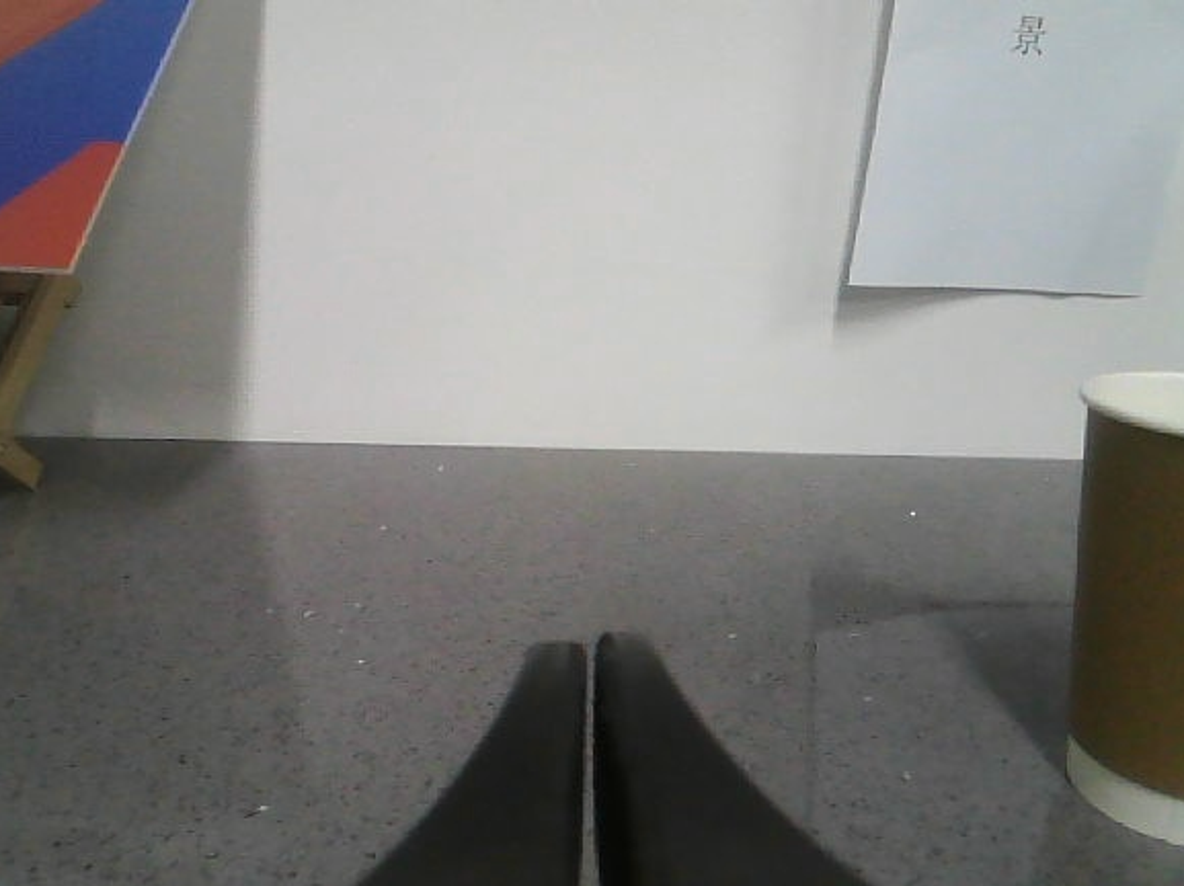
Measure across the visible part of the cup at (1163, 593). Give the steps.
Actual size ≈ 14.8 cm
Edges: (1163, 374), (1163, 839)
Size in pixels = 839 - 374 = 465 px
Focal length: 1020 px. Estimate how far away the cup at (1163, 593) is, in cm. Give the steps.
Distance = focal length · actual size / size in pixels = 1020 · 14.8 / 465 = 32.5 cm
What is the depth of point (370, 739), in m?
0.35
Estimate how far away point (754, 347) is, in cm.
68.6
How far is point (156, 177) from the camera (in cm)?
65.0
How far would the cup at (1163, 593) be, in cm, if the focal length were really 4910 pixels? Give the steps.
Distance = focal length · actual size / size in pixels = 4910 · 14.8 / 465 = 156.3 cm
